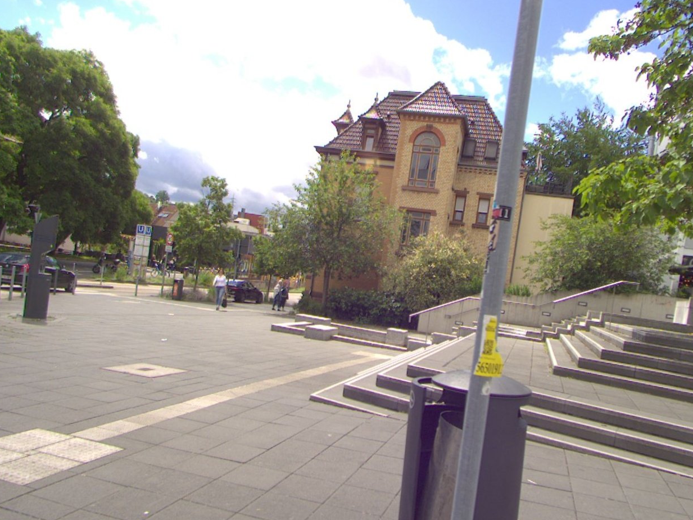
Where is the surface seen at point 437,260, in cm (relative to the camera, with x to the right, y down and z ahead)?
(405, 3, 2459)

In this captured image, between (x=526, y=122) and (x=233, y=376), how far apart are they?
265 inches

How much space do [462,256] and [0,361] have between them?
20895 mm

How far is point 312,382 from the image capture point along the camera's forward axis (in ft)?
26.6

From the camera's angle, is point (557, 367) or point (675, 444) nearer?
point (675, 444)

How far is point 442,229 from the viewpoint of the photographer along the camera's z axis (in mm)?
28074

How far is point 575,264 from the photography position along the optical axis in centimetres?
2102

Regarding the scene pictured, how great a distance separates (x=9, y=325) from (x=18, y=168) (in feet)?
128

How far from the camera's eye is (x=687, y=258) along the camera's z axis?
1004 inches

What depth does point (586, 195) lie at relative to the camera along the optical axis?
10.2 m

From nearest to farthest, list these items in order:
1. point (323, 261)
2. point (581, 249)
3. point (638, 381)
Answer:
point (638, 381) → point (581, 249) → point (323, 261)

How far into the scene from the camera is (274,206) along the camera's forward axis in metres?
26.1

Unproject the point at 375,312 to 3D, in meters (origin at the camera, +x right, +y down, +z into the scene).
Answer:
(1.32, 2.30, 24.71)

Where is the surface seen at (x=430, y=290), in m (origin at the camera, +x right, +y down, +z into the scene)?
(4.31, 1.52, 28.08)

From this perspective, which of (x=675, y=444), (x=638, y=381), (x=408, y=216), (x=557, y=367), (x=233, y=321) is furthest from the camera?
(x=408, y=216)

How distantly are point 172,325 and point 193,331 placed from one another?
0.97 metres

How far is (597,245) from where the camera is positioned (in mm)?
21763

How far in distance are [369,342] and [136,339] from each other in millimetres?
6733

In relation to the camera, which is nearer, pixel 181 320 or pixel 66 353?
pixel 66 353

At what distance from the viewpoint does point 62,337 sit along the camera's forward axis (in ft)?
32.7

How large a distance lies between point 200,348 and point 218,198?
22.5 m

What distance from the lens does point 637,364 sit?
787 centimetres

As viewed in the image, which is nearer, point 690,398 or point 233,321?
point 690,398
